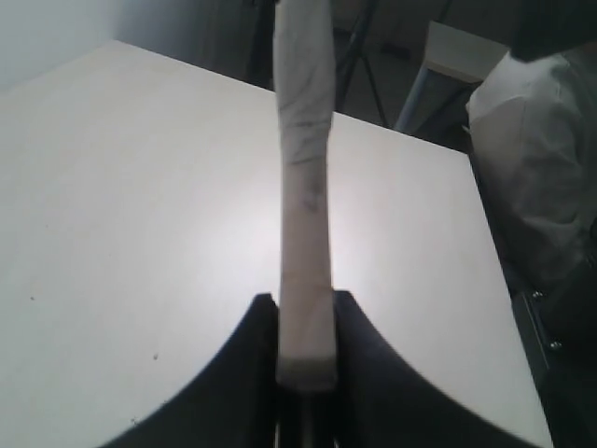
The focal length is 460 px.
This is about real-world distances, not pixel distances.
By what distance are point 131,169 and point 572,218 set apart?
665mm

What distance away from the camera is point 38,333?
0.35 meters

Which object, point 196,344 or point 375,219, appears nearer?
point 196,344

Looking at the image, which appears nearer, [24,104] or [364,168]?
[24,104]

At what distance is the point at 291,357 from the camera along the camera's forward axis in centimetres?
8.4

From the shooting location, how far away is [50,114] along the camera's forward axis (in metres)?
0.59

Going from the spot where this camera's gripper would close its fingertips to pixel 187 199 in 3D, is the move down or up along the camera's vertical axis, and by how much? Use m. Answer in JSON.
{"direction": "up", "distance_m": 0.036}

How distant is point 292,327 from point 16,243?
0.41 meters

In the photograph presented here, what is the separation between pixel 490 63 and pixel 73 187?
1357 millimetres

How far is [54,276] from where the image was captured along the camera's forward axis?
15.47 inches

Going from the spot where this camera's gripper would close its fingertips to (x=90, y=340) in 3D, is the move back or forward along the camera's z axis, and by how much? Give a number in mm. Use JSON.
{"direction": "forward", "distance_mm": 236}

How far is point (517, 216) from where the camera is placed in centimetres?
76.2

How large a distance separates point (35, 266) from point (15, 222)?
0.06m

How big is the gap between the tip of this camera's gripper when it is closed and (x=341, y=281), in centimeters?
36.8

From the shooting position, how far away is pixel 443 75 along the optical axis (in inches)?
51.96

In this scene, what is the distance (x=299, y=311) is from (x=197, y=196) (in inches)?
18.20

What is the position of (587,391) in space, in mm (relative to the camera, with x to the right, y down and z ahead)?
(264, 171, 421)

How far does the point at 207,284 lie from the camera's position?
0.43 metres

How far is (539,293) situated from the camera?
0.51 metres

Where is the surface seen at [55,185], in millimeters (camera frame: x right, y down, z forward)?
(-252, -19, 484)

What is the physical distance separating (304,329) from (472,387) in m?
0.39

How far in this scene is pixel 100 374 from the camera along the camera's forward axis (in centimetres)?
33.6

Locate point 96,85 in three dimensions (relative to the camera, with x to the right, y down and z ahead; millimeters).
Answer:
(-295, -173, 682)

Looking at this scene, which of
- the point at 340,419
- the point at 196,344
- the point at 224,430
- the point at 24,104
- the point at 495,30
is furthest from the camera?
the point at 495,30

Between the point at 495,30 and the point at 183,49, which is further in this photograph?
the point at 495,30

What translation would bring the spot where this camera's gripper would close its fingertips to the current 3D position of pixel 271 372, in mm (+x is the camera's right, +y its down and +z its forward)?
(-7, 2, -28)

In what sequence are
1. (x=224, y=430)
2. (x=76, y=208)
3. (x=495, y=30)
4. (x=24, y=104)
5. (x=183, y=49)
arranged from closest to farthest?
(x=224, y=430), (x=76, y=208), (x=24, y=104), (x=183, y=49), (x=495, y=30)
